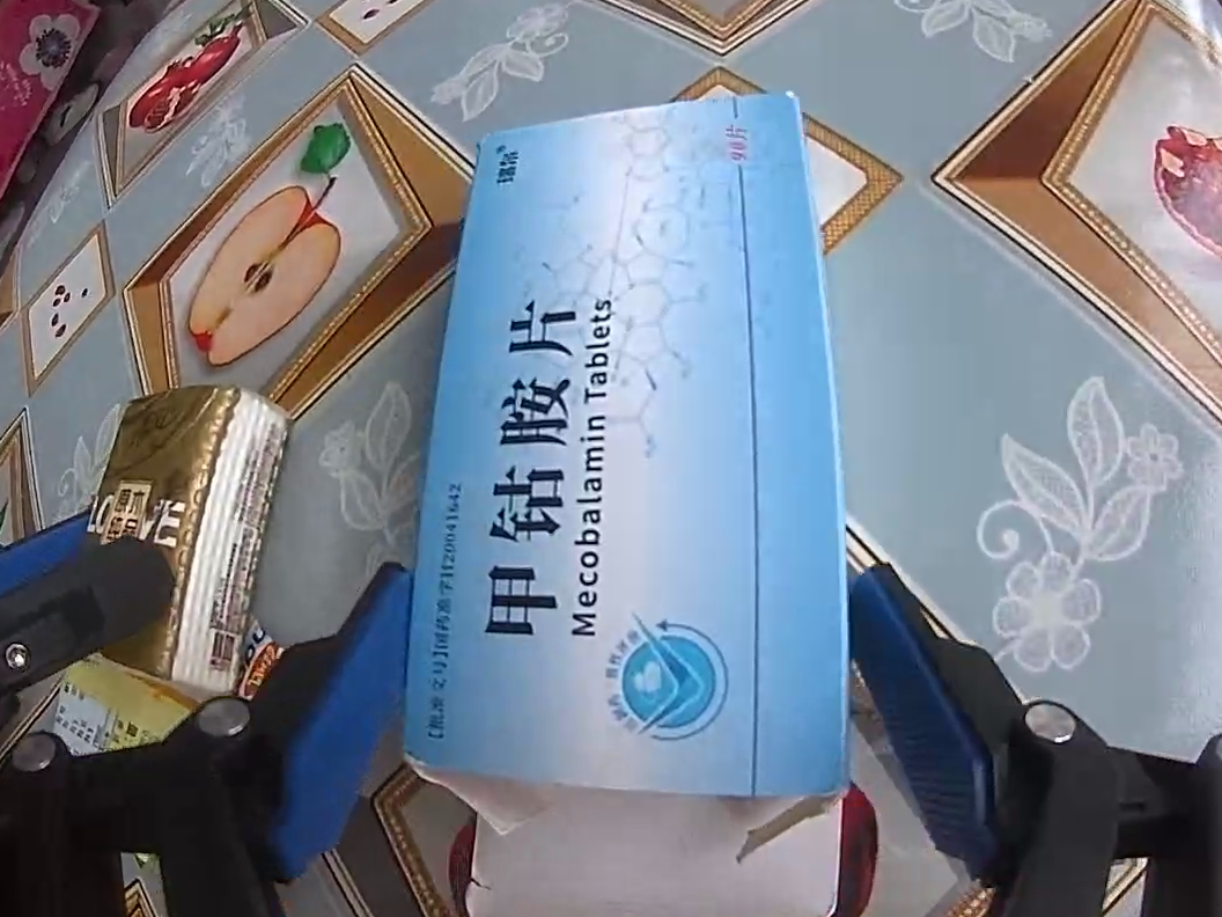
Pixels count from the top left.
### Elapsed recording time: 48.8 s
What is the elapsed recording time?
48.8 s

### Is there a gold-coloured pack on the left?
Yes, there is.

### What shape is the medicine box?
The medicine box is rectangular.

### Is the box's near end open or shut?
Open, with its flap out.

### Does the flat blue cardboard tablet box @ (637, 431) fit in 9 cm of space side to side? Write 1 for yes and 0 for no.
1

